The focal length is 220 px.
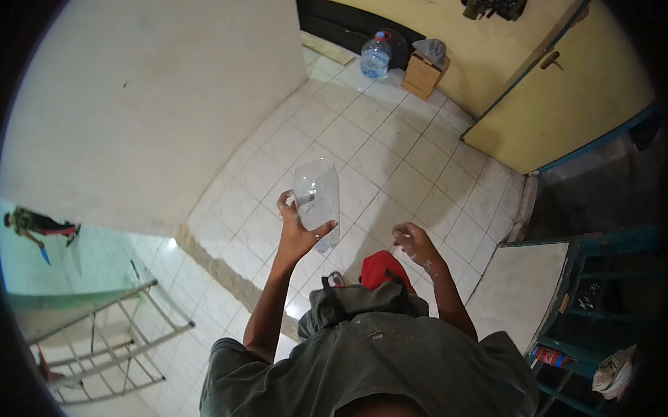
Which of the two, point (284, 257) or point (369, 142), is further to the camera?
point (369, 142)

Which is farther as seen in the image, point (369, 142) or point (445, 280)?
point (369, 142)

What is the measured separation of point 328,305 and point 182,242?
1.604 m

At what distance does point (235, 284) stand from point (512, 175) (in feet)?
8.285

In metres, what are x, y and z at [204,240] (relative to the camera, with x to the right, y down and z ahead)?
(-0.998, 0.246, 1.478)

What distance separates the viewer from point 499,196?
1503mm

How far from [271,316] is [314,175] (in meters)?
0.281

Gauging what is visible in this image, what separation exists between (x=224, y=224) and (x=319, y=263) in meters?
0.748

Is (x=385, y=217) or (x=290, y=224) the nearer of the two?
(x=290, y=224)

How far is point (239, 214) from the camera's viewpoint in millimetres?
1495

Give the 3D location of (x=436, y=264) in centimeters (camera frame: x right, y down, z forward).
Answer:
(20.7, 11.3, 40.1)

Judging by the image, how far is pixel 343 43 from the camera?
176.1 centimetres

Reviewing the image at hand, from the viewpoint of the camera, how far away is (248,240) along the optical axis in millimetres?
1477

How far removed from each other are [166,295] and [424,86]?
9.082 ft

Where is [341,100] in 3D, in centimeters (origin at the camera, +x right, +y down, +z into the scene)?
(6.4, -89.3, 167.3)

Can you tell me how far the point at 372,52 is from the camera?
151.5 centimetres

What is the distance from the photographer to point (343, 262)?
57.53 inches

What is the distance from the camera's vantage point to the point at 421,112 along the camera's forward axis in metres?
1.656

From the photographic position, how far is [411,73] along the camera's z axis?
1.449 metres

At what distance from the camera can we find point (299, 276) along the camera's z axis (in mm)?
1455

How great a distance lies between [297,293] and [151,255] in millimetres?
1415
